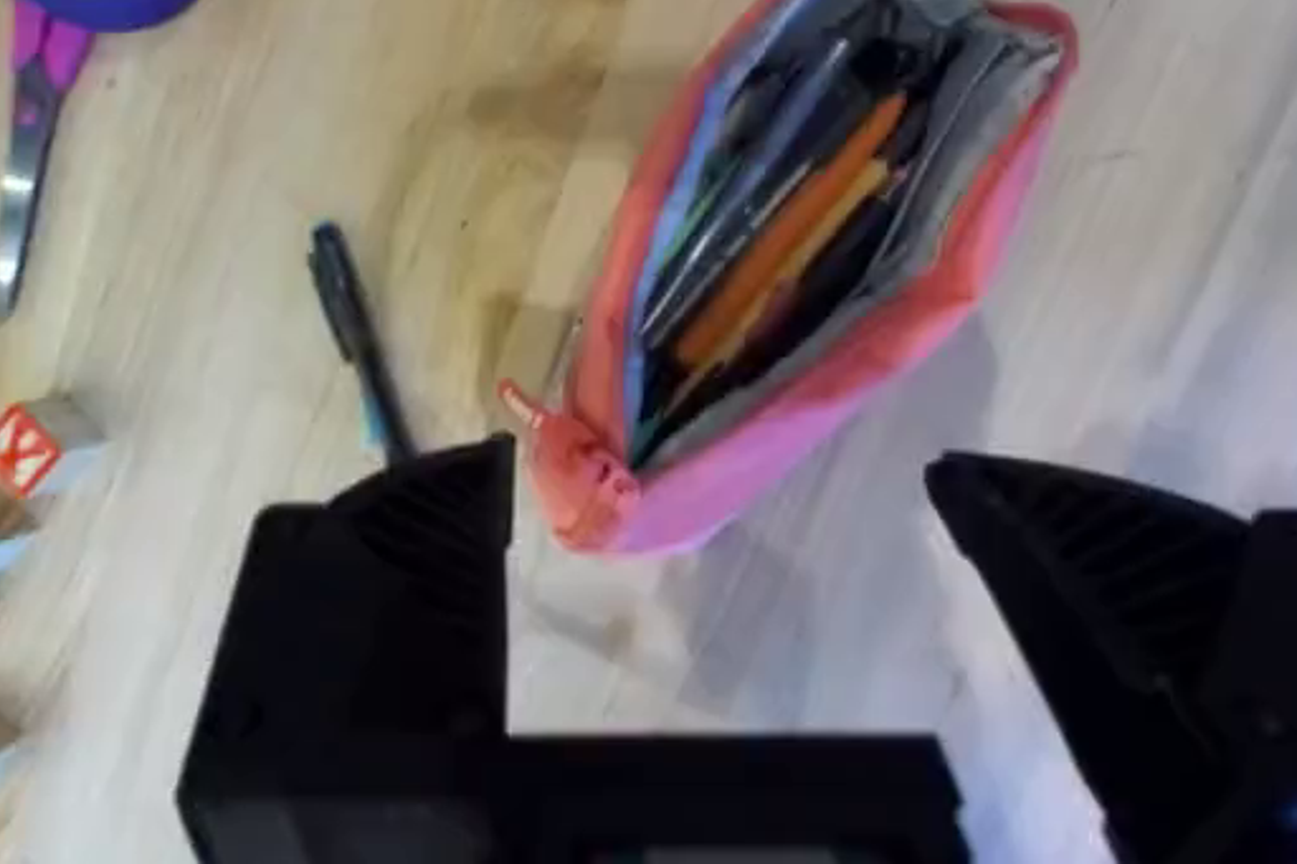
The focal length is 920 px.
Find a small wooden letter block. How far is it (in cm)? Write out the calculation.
Position in the image: (41, 444)
Edge pixels: (2, 483), (77, 408)
Size in the image = √((77 − 2)² + (483 − 408)²) = 106 px
Physical size ≈ 4.2 cm
Distance from the camera = focal length × physical size ÷ size in the image = 920 × 4.2 ÷ 106 = 36.5 cm
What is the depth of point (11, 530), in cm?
39.9
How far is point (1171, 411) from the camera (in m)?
0.333
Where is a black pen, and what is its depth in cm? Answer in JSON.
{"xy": [338, 285], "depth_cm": 36.9}
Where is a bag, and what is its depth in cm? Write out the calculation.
Position in the image: (626, 508)
Edge pixels: (633, 170), (930, 350)
Size in the image = √((930 − 633)² + (350 − 170)²) = 347 px
Physical size ≈ 10.2 cm
Distance from the camera = focal length × physical size ÷ size in the image = 920 × 10.2 ÷ 347 = 27.0 cm
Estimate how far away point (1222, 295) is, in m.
0.326
